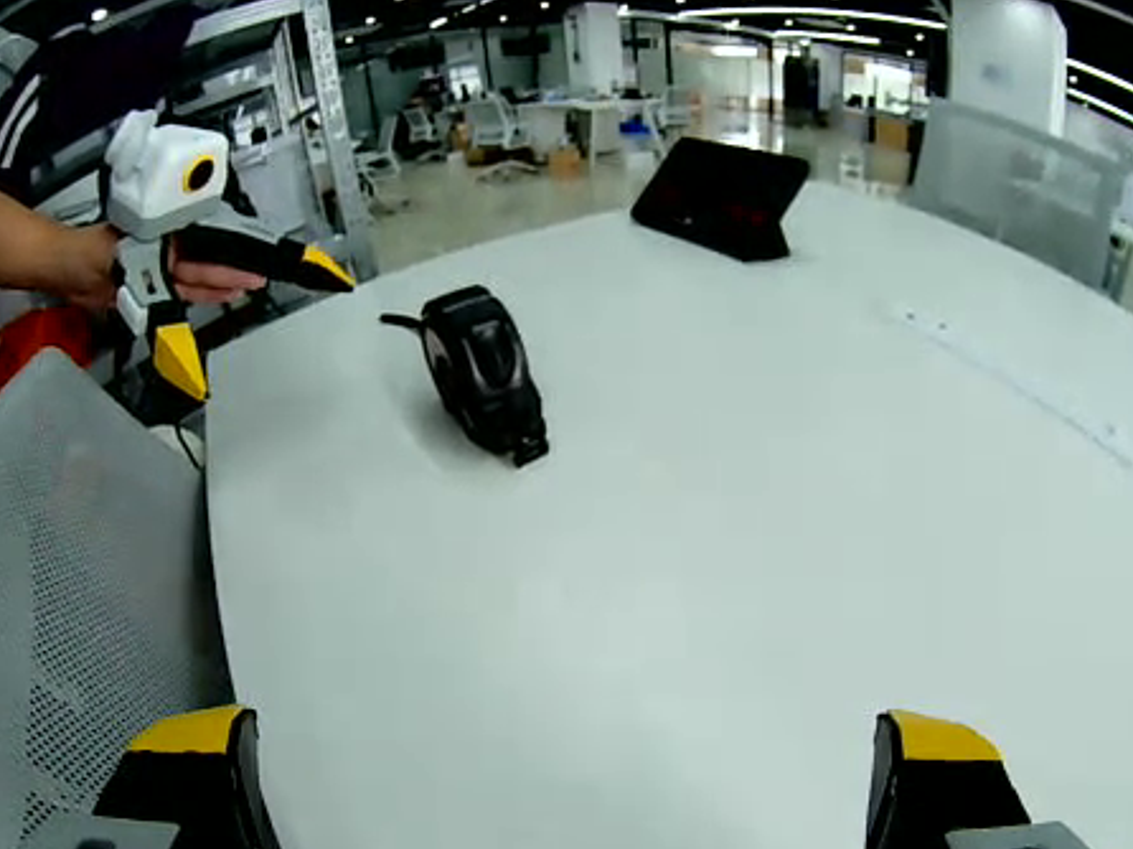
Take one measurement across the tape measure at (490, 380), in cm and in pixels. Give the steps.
True size ≈ 11.4 cm
Endpoints: (433, 298), (543, 454)
Size in pixels = √((543 - 433)² + (454 - 298)²) = 191 px
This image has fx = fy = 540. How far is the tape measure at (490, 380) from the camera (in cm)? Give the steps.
Distance = focal length × true size / size in pixels = 540 × 11.4 / 191 = 32.2 cm
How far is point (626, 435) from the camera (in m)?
0.321
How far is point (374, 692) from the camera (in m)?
0.203
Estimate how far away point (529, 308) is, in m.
0.470
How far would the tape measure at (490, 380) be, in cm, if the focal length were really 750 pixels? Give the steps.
Distance = focal length × true size / size in pixels = 750 × 11.4 / 191 = 44.8 cm
